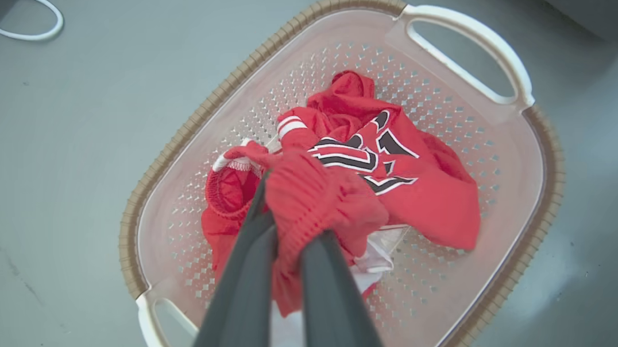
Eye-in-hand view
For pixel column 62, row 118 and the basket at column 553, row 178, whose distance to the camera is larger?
Pixel column 62, row 118
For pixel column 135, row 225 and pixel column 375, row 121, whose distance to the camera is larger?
Pixel column 375, row 121
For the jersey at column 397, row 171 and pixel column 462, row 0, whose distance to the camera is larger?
Pixel column 462, row 0
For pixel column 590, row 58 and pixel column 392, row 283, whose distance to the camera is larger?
Pixel column 590, row 58
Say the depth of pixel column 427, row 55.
About 232 millimeters
